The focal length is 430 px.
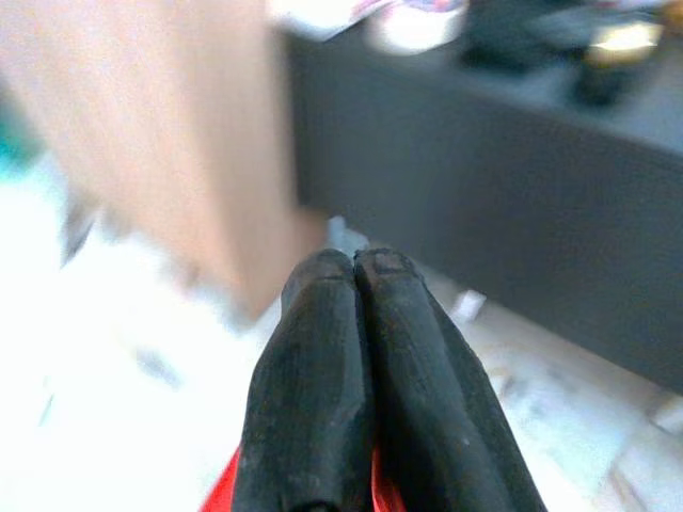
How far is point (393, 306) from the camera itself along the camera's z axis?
0.219 feet

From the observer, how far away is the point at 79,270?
0.997 metres

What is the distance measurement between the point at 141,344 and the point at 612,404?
0.955 m

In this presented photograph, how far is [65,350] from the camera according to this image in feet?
2.858

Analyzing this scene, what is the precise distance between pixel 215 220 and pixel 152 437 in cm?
42.1

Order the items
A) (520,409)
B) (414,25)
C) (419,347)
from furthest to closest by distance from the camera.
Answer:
(520,409), (414,25), (419,347)

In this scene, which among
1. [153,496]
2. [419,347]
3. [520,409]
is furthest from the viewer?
[520,409]

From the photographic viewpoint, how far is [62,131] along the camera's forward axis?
0.797 meters

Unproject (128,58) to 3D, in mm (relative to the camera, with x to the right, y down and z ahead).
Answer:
(-260, -233, 523)

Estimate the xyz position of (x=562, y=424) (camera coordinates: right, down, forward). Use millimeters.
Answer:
(424, 335, 827)

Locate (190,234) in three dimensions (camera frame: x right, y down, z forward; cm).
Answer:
(-27.2, -2.9, 77.3)

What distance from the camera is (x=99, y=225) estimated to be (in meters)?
1.089

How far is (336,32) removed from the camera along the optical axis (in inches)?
21.76

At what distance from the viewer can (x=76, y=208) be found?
1126 mm

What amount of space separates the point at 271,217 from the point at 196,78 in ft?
1.010

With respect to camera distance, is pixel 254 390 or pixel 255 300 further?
pixel 255 300

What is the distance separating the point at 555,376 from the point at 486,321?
6.81 inches

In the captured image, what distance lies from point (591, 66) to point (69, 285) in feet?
3.466

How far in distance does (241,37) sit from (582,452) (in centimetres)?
89.4

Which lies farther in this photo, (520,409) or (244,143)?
(520,409)

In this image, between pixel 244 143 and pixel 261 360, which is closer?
pixel 261 360

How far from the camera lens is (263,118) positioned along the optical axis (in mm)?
627

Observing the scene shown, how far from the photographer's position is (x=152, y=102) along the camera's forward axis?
560 mm
